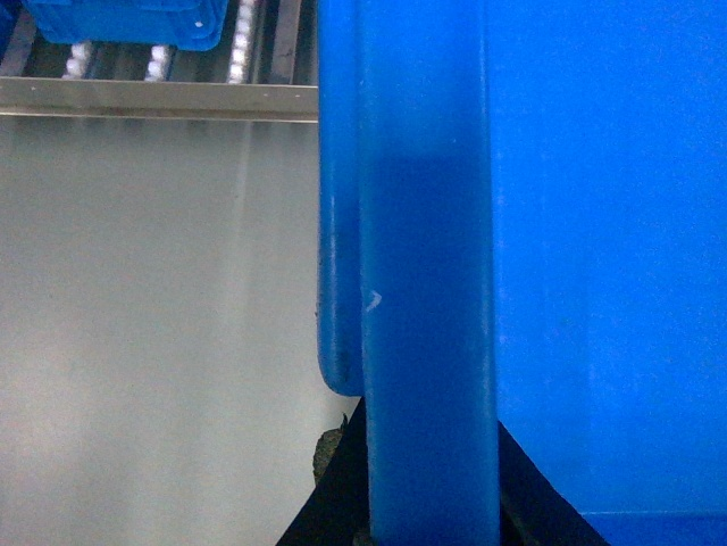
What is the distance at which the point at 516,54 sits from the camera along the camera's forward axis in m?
0.217

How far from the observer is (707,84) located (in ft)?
0.713

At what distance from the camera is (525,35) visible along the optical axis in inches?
8.63

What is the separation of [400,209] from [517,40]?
0.201 metres

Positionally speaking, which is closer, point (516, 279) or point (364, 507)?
point (364, 507)

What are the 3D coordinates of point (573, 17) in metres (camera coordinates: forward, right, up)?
(0.220, 0.096, 0.129)

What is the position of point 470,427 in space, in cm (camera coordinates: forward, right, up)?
(6.0, 1.3, -1.9)

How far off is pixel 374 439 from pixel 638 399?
0.664 ft

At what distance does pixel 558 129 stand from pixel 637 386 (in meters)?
0.129

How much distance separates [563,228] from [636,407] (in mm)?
92

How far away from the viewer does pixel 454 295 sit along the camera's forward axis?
60 millimetres

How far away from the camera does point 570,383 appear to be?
220 mm

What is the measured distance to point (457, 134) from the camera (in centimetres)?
6.2

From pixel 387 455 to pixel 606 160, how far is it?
21.5 centimetres

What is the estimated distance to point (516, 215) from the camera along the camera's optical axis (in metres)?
0.219

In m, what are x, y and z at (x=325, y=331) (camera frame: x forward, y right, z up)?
(0.087, -0.009, -0.009)

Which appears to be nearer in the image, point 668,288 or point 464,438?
point 464,438

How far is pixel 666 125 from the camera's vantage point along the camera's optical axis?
0.222 meters

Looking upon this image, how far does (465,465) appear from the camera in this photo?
6.1 centimetres
